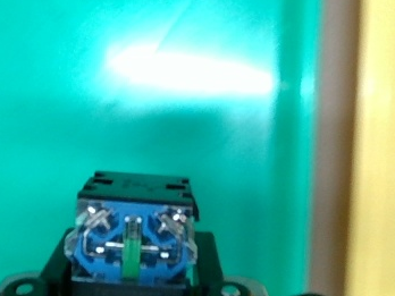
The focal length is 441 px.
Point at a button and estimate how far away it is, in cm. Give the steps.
Pixel: (133, 259)
Opposite edges: (75, 225), (193, 232)
Size in the image = √((193 - 75)² + (232 - 225)²) = 118 px
Physical size ≈ 3.5 cm
Distance from the camera = focal length · physical size / size in the image = 441 · 3.5 / 118 = 13.1 cm
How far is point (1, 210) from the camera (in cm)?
29.4
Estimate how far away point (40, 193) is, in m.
0.29
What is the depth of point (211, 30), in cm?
28.7
